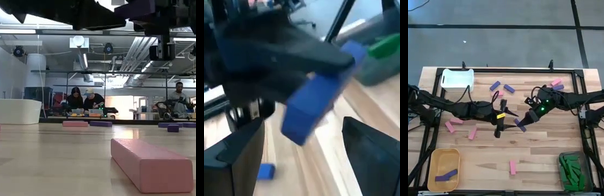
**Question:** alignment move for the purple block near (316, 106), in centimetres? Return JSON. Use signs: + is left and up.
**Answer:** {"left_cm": -0.2, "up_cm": 2.2}

